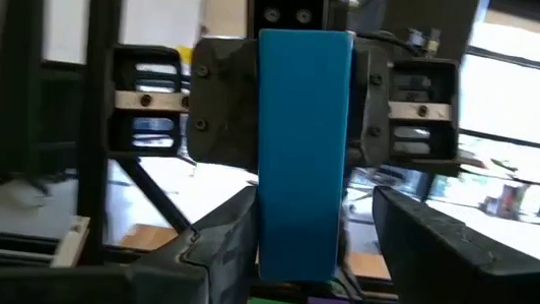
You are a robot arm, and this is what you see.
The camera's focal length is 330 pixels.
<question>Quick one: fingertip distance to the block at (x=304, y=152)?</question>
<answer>Straight-line range from the fingertips to the block at (x=304, y=152): 0.020 meters.</answer>
